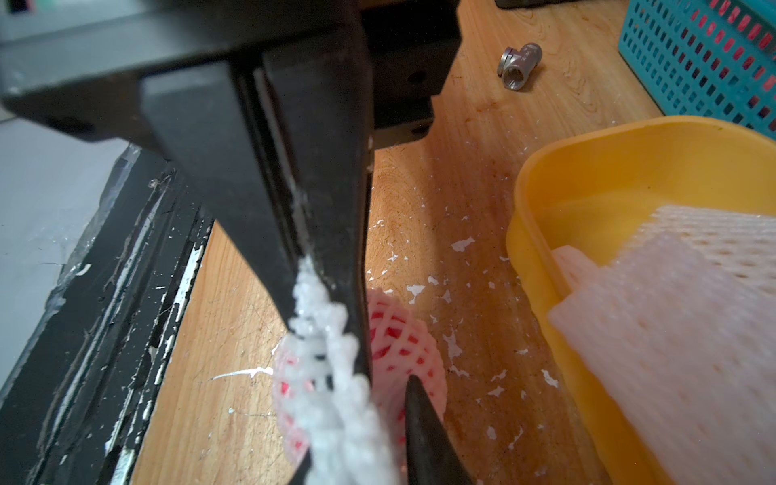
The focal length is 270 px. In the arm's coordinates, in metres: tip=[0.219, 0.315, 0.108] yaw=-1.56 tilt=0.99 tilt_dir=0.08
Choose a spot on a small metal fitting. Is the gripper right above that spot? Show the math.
Small metal fitting: at (518, 63)
Where the gripper would land: (381, 391)
Error right in the picture ~ 0.133 m
Error up in the picture ~ 0.280 m
Picture right, in the arm's axes = (cos(yaw), sin(yaw)) = (cos(-1.56), sin(-1.56)) = (0.011, -1.000)
Picture up, in the arm's axes = (-sin(yaw), cos(yaw)) = (1.000, 0.011)
Move = error right * picture right + error up * picture up = 0.133 * (0.011, -1.000) + 0.280 * (1.000, 0.011) = (0.281, -0.130) m
Target = tip + move = (0.219, 0.315) + (0.281, -0.130) = (0.500, 0.185) m
Distance to move = sqrt(0.281**2 + (-0.130)**2) = 0.310 m
Lined up (within 0.02 m)? 0.310 >= 0.02, so no
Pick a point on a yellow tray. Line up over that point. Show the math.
Yellow tray: at (591, 186)
Where the gripper would land: (381, 391)
Error right in the picture ~ 0.150 m
Error up in the picture ~ 0.129 m
Picture right, in the arm's axes = (cos(yaw), sin(yaw)) = (cos(-1.56), sin(-1.56)) = (0.011, -1.000)
Picture up, in the arm's axes = (-sin(yaw), cos(yaw)) = (1.000, 0.011)
Move = error right * picture right + error up * picture up = 0.150 * (0.011, -1.000) + 0.129 * (1.000, 0.011) = (0.131, -0.149) m
Target = tip + move = (0.219, 0.315) + (0.131, -0.149) = (0.350, 0.166) m
Distance to move = sqrt(0.131**2 + (-0.149)**2) = 0.198 m
Lined up already (within 0.02 m)? 0.198 >= 0.02, so no
